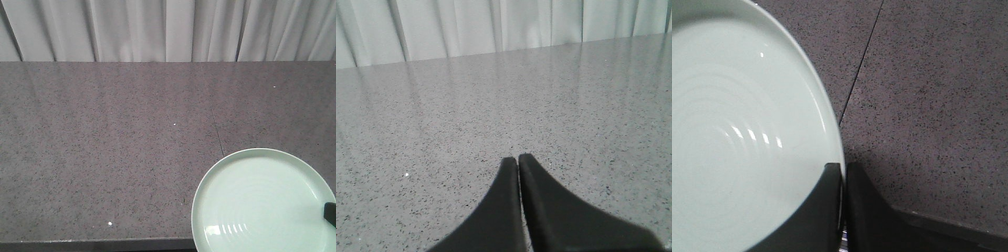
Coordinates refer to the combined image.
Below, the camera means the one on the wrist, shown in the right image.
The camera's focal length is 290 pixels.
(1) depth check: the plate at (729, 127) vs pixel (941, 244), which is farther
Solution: pixel (941, 244)
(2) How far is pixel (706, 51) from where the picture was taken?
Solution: roughly 16.4 centimeters
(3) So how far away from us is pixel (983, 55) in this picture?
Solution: roughly 34.7 centimeters
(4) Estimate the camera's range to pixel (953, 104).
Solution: roughly 31.2 centimeters
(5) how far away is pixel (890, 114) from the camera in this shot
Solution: roughly 31.7 centimeters
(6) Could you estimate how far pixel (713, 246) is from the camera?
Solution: roughly 15.1 centimeters
